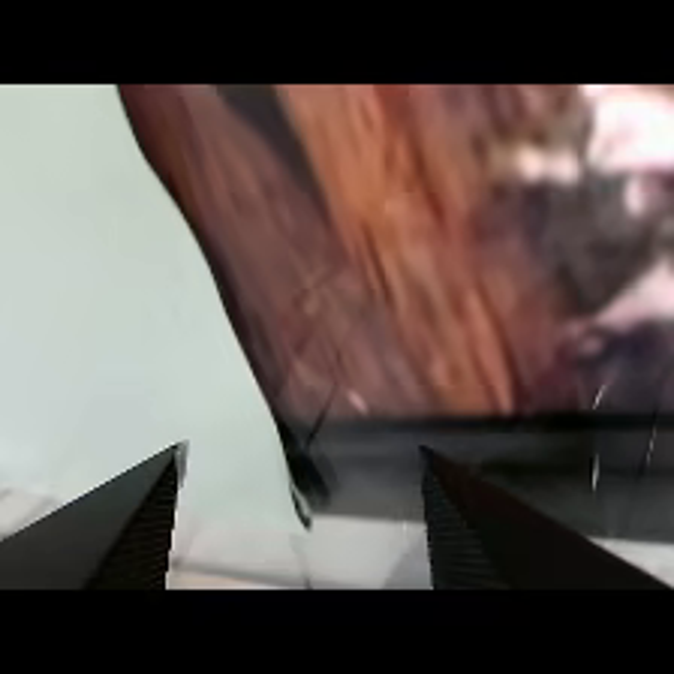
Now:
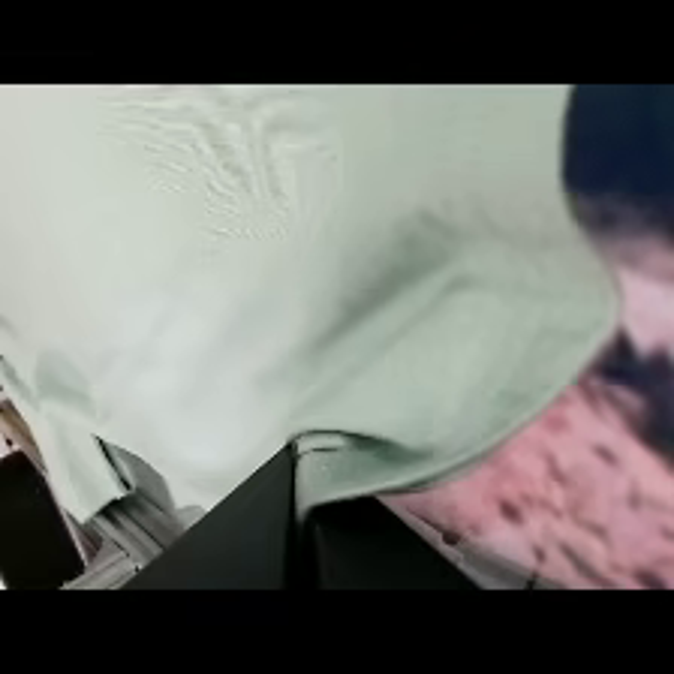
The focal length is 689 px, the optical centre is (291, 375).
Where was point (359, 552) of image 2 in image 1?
on the gripper
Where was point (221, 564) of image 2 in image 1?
on the gripper
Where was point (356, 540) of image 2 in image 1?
on the gripper
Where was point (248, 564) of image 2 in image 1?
on the gripper
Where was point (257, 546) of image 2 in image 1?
on the gripper
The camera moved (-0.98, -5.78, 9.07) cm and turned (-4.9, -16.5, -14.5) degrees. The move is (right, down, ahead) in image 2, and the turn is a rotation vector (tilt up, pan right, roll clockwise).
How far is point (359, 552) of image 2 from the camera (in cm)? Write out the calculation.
Match in image 1: it moves with the camera, so can't triangulate
Depth by eye ≈ 11.3 cm
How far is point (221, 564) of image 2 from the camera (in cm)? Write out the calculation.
Match in image 1: it moves with the camera, so can't triangulate
Depth by eye ≈ 10.8 cm
